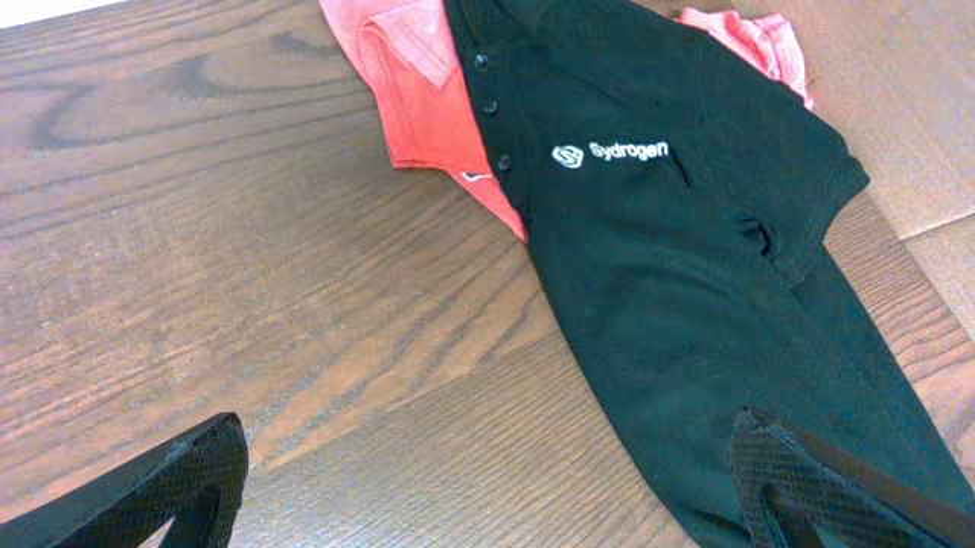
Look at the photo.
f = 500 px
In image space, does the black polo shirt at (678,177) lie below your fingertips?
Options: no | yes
no
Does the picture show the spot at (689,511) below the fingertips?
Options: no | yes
yes
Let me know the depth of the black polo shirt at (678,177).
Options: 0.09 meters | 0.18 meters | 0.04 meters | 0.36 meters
0.36 meters
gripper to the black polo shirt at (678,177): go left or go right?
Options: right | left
right
